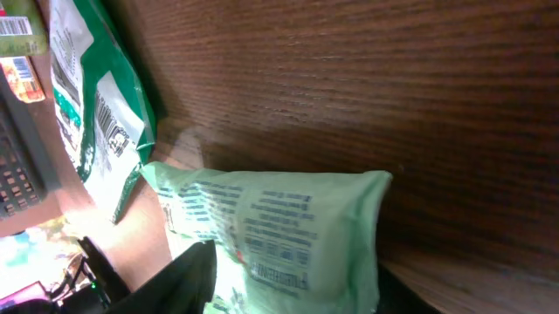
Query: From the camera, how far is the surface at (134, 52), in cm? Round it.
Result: 16
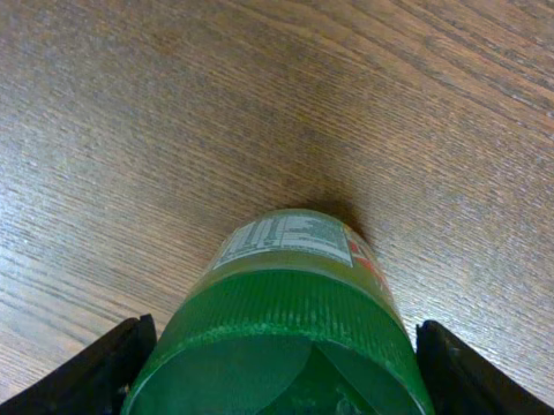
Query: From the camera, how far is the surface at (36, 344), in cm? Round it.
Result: 18
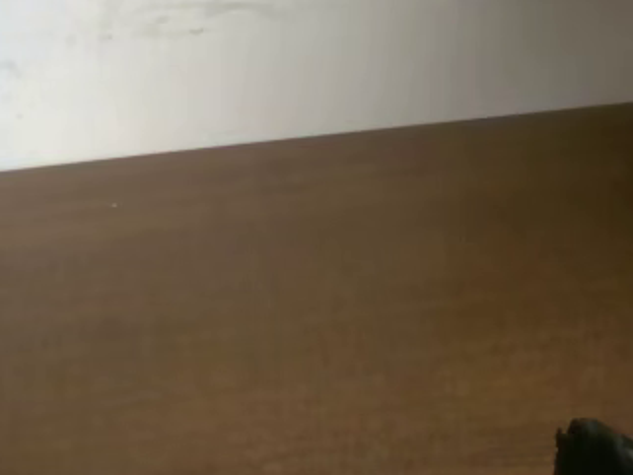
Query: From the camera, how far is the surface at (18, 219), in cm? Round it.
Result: 50
